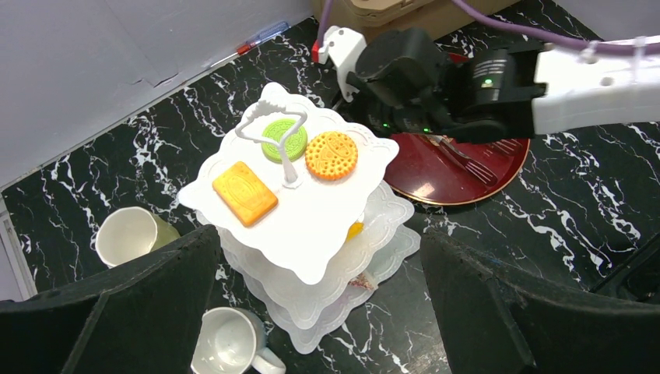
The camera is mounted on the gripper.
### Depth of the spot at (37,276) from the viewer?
About 542 millimeters

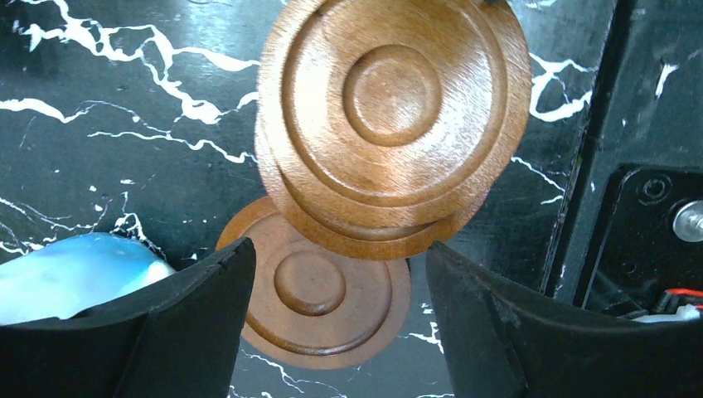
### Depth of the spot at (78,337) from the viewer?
About 51 millimeters

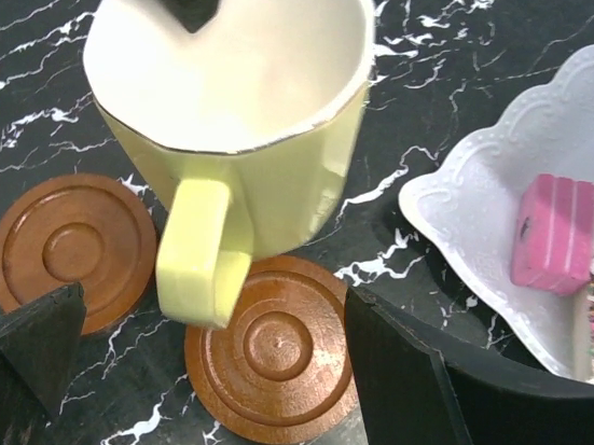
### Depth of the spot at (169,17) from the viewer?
About 158 millimeters

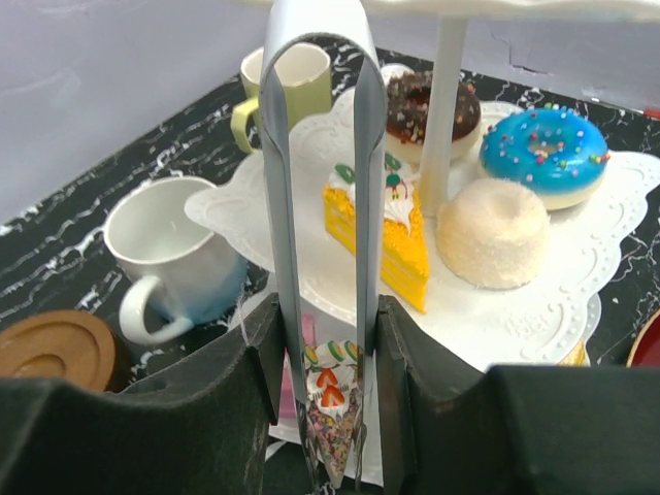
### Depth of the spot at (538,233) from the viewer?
About 201 millimeters

